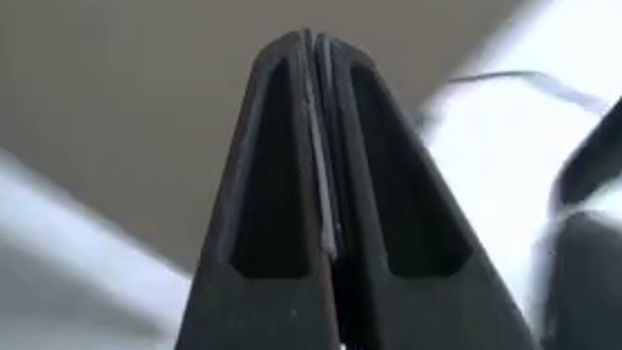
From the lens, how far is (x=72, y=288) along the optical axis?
818mm

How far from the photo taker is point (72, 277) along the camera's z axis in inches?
32.47

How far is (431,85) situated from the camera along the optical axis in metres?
0.52

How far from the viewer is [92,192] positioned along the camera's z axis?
749 millimetres

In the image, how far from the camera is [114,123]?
25.94 inches

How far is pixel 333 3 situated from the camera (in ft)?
1.64

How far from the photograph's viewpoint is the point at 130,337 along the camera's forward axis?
0.83m

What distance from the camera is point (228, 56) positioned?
0.57 m
